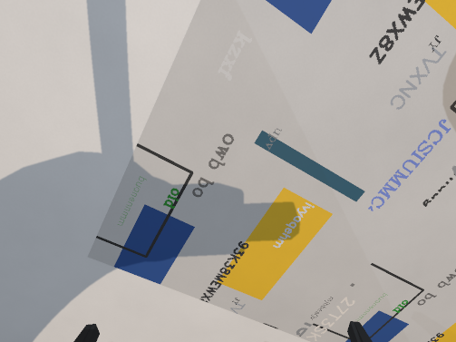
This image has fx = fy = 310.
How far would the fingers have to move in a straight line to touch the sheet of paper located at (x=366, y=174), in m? 0.11 m away.
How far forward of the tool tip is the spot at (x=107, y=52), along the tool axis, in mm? 68 mm or so.
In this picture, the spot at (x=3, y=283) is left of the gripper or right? Left, that's it.
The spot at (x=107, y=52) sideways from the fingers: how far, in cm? Just about 5 cm left.
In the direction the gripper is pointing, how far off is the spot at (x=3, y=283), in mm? About 54 mm along the axis.
